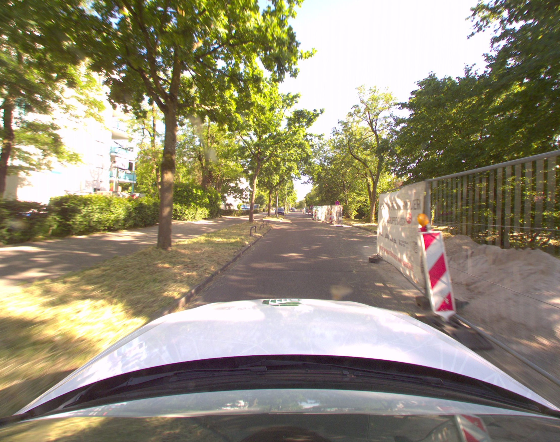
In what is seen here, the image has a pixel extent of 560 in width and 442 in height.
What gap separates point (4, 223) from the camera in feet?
22.2

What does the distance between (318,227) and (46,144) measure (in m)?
17.3

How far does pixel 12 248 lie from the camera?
6704 mm

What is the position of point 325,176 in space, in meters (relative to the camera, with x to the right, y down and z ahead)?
(7.04, -6.84, 37.38)

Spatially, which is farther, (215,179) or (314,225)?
(215,179)

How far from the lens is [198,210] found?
20.3 m

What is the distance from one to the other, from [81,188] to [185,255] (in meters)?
25.8

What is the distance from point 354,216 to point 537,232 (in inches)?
1119

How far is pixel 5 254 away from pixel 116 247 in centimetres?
233

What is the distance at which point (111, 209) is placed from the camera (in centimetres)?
1034

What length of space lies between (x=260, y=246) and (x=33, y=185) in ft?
48.9

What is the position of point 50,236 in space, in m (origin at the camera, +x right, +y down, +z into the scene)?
(-8.34, 0.54, 8.84)

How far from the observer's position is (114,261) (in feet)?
19.1

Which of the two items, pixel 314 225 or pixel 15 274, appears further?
pixel 314 225

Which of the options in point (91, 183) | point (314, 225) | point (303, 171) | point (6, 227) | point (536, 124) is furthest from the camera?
point (303, 171)

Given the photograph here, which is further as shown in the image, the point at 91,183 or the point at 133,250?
the point at 91,183

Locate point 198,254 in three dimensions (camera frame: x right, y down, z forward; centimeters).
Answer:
(-215, 86, 649)

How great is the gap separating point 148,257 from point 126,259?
1.67ft

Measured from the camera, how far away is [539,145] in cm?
806

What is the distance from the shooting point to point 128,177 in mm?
29208

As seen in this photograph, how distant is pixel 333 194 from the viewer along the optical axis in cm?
4978

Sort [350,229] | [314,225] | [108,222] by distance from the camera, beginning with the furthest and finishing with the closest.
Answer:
[314,225] > [350,229] > [108,222]

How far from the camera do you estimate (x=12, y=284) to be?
4095mm
